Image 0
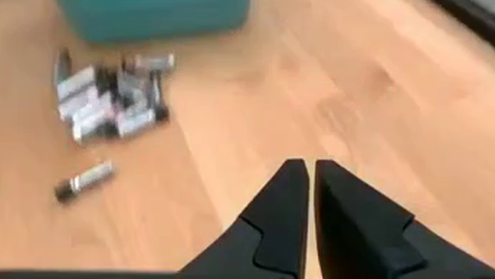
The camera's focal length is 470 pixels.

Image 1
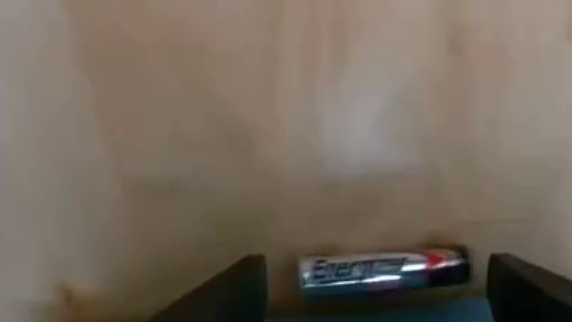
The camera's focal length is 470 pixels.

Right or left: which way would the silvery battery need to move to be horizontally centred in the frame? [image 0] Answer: Right
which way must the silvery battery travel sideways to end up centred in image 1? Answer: Left
